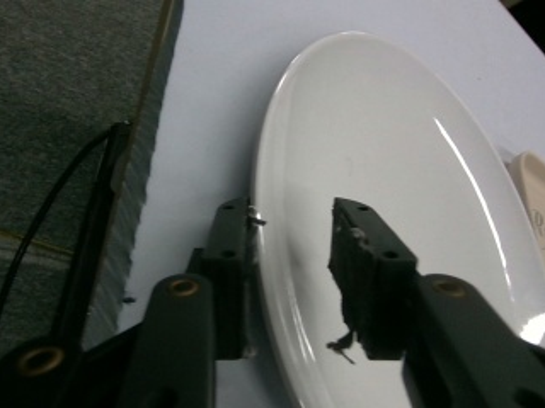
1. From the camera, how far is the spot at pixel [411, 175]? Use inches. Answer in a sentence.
The camera sees the spot at pixel [411, 175] at a depth of 7.7 in.
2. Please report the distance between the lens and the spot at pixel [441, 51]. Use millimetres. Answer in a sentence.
The z-distance from the camera to the spot at pixel [441, 51] is 290 mm.
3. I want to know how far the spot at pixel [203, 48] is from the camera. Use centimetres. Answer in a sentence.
The z-distance from the camera to the spot at pixel [203, 48] is 12.8 cm.
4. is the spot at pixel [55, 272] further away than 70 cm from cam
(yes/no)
No
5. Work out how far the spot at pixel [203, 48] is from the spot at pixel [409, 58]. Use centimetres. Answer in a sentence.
The real-world distance between the spot at pixel [203, 48] and the spot at pixel [409, 58] is approximately 13.4 cm.
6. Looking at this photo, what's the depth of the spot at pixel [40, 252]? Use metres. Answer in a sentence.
Looking through the camera, the spot at pixel [40, 252] is about 0.515 m away.
